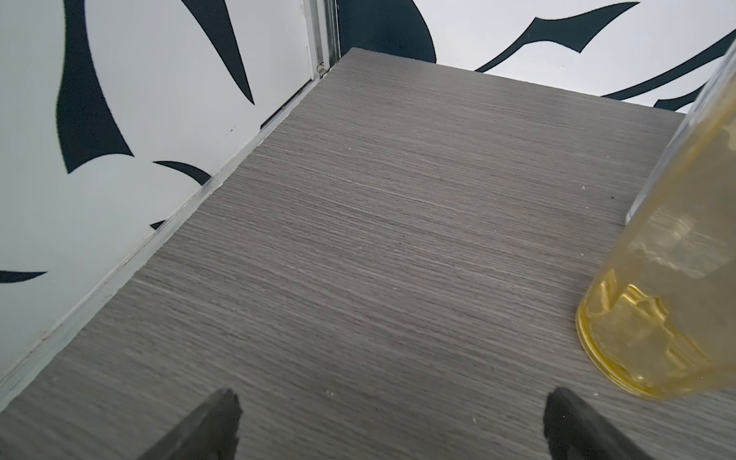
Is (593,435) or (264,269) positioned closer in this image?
(593,435)

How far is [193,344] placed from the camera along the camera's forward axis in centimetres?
18.0

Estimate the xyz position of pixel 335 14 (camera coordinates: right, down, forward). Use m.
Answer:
(-0.040, -0.254, 0.405)

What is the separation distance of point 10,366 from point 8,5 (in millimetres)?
193

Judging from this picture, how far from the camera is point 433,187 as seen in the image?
25.8 centimetres

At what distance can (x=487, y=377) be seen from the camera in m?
0.17

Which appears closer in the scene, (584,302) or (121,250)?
(584,302)

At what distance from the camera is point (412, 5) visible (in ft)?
1.23

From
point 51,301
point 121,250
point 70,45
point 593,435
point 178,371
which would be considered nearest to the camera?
point 593,435

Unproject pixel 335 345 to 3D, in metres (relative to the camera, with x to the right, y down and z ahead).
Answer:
(-0.017, 0.059, 0.177)

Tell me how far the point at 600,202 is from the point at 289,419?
10.23 inches

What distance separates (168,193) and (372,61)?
26.0 cm

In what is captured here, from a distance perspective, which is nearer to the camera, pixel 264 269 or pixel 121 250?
pixel 264 269

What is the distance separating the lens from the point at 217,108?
0.31 metres

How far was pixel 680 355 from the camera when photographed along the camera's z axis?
0.13m

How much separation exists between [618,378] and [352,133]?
25.6 cm

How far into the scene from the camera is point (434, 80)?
0.36 meters

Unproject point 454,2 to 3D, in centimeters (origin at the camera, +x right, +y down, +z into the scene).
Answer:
(9.9, -24.2, 35.8)

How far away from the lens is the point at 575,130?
303 millimetres

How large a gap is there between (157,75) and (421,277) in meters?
0.24

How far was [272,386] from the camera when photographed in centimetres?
16.5

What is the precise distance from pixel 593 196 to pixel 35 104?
375 millimetres

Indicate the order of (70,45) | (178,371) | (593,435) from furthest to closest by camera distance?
(70,45), (178,371), (593,435)
